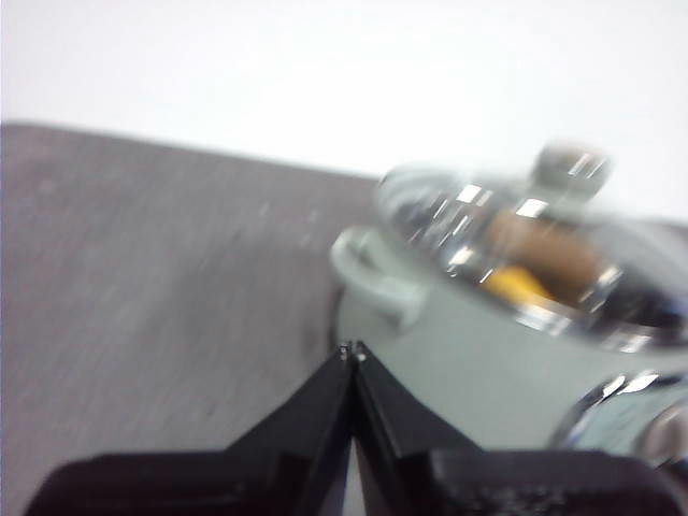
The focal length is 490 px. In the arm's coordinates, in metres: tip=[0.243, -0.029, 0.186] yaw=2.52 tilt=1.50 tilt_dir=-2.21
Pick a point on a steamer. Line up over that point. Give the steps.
Steamer: pixel (461, 355)
Spot straight below the gripper: below the image
Error right in the image ≈ 0.076 m
Error up in the image ≈ 0.110 m
Image right, in the arm's axes = (cos(yaw), sin(yaw)) = (cos(2.52), sin(2.52)) = (-0.813, 0.582)
Image up, in the arm's axes = (-sin(yaw), cos(yaw)) = (-0.582, -0.813)
Move = error right * image right + error up * image up = 0.076 * (-0.813, 0.582) + 0.110 * (-0.582, -0.813) = (-0.126, -0.045) m
Target = tip + move = (0.243, -0.029) + (-0.126, -0.045) = (0.117, -0.074) m
Distance to move = sqrt((-0.126)^2 + (-0.045)^2) = 0.134 m
Lined up before moving (within 0.02 m)? 0.134 >= 0.02, so no
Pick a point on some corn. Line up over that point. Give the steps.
Corn: pixel (514, 283)
Spot straight below the gripper: below the image
Error right in the image ≈ 0.151 m
Error up in the image ≈ 0.239 m
Image right, in the arm's axes = (cos(yaw), sin(yaw)) = (cos(2.52), sin(2.52)) = (-0.813, 0.582)
Image up, in the arm's axes = (-sin(yaw), cos(yaw)) = (-0.582, -0.813)
Move = error right * image right + error up * image up = 0.151 * (-0.813, 0.582) + 0.239 * (-0.582, -0.813) = (-0.262, -0.106) m
Target = tip + move = (0.243, -0.029) + (-0.262, -0.106) = (-0.019, -0.135) m
Distance to move = sqrt((-0.262)^2 + (-0.106)^2) = 0.283 m
Lined up before moving (within 0.02 m)? 0.283 >= 0.02, so no
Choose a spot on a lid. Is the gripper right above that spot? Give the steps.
Lid: pixel (516, 230)
Spot straight below the gripper: below the image
Error right in the image ≈ 0.154 m
Error up in the image ≈ 0.279 m
Image right, in the arm's axes = (cos(yaw), sin(yaw)) = (cos(2.52), sin(2.52)) = (-0.813, 0.582)
Image up, in the arm's axes = (-sin(yaw), cos(yaw)) = (-0.582, -0.813)
Move = error right * image right + error up * image up = 0.154 * (-0.813, 0.582) + 0.279 * (-0.582, -0.813) = (-0.288, -0.137) m
Target = tip + move = (0.243, -0.029) + (-0.288, -0.137) = (-0.045, -0.166) m
Distance to move = sqrt((-0.288)^2 + (-0.137)^2) = 0.319 m
Lined up (within 0.02 m)? 0.319 >= 0.02, so no
